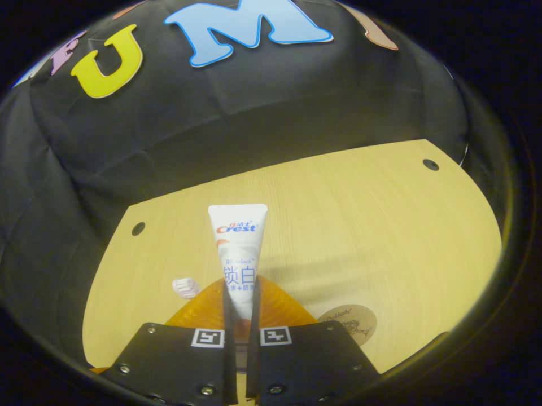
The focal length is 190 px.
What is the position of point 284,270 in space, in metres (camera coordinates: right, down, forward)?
(0.022, 0.107, 0.249)

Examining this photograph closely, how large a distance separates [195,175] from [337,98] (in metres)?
0.50

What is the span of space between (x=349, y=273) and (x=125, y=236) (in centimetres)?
52.7

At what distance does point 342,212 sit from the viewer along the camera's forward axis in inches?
12.53

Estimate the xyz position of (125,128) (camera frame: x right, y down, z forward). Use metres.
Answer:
(-0.430, -0.285, 0.404)

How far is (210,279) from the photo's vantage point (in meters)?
0.25

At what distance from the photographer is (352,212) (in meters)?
0.32

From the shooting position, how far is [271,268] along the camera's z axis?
0.840ft

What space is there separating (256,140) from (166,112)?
10.55 inches

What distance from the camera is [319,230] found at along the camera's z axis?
0.30 metres

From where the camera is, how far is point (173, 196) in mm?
485

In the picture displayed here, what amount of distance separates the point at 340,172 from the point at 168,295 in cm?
45.8

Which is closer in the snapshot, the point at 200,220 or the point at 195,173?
the point at 200,220

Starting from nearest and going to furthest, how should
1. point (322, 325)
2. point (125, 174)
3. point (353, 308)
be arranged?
point (322, 325)
point (353, 308)
point (125, 174)

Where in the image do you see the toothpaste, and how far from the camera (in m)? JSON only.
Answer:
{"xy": [240, 259], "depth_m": 0.120}

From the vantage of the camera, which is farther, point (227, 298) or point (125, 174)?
point (125, 174)

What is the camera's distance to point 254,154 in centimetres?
51.7

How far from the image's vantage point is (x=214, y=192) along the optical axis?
1.482 ft
